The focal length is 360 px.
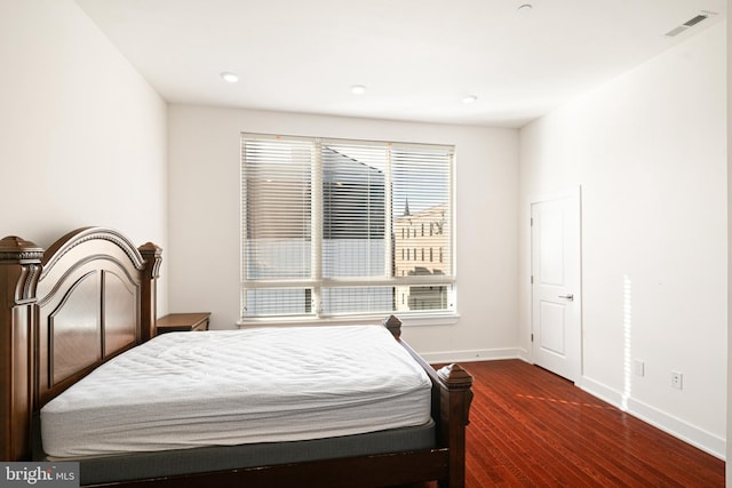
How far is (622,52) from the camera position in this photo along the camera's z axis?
274 cm

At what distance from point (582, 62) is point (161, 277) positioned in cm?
424

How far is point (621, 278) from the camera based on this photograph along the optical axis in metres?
3.10

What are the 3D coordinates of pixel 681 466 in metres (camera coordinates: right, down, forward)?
(1.96, 1.39, 2.23)

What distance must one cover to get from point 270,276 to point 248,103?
72.3 inches

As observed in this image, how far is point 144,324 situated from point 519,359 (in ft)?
13.3

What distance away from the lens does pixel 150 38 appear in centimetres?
258

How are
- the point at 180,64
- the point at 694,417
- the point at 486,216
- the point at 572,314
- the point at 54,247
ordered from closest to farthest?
the point at 54,247 → the point at 694,417 → the point at 180,64 → the point at 572,314 → the point at 486,216

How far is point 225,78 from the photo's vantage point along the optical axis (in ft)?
10.4

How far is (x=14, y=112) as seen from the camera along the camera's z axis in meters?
1.71

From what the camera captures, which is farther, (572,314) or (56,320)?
(572,314)

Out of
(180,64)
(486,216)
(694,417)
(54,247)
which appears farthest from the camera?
(486,216)

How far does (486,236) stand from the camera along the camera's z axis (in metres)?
4.46

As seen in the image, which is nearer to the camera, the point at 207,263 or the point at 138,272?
the point at 138,272

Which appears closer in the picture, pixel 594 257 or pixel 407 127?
pixel 594 257

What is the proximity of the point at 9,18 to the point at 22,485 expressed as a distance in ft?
6.77

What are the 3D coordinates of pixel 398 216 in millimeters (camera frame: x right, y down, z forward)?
(391, -329, 4301)

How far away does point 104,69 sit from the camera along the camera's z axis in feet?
8.32

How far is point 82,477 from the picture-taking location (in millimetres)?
1535

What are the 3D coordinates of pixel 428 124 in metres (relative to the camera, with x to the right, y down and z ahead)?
(0.75, -1.45, 4.33)

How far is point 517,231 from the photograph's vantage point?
14.9 ft

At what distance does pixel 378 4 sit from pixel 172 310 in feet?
11.1

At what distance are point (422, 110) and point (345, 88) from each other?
3.17 feet
